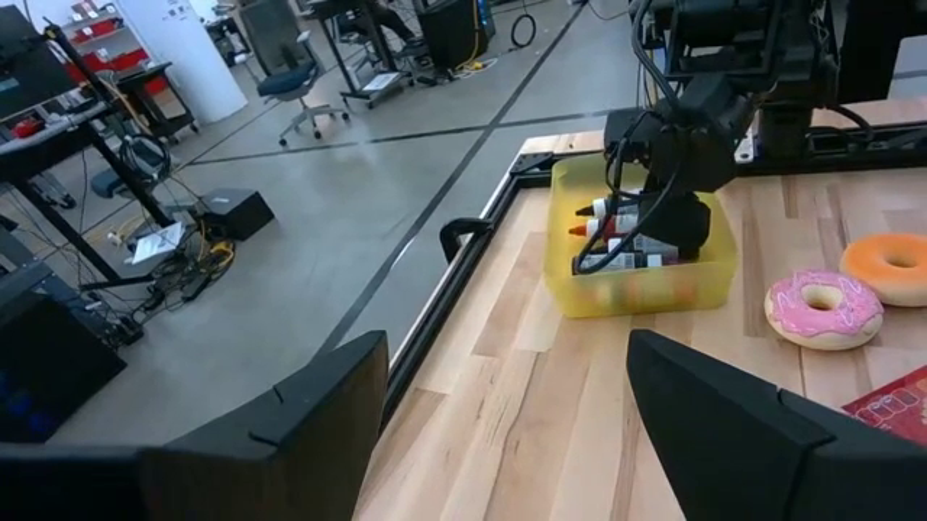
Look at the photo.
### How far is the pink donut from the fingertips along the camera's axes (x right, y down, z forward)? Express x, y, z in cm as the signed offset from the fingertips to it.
(30.6, 1.8, 30.4)

